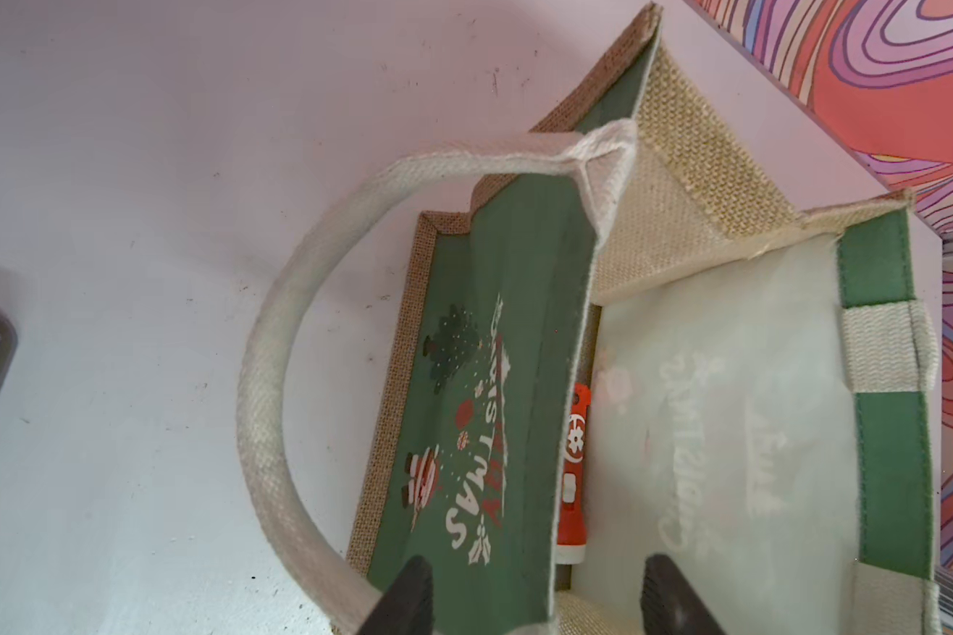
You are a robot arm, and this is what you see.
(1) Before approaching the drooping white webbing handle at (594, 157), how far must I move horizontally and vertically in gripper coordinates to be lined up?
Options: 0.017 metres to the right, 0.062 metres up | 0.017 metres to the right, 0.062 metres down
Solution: 0.017 metres to the right, 0.062 metres up
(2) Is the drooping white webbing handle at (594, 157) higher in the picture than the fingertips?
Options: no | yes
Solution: yes
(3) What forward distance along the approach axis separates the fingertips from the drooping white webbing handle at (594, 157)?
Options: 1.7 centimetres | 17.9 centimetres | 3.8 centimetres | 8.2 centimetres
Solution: 8.2 centimetres
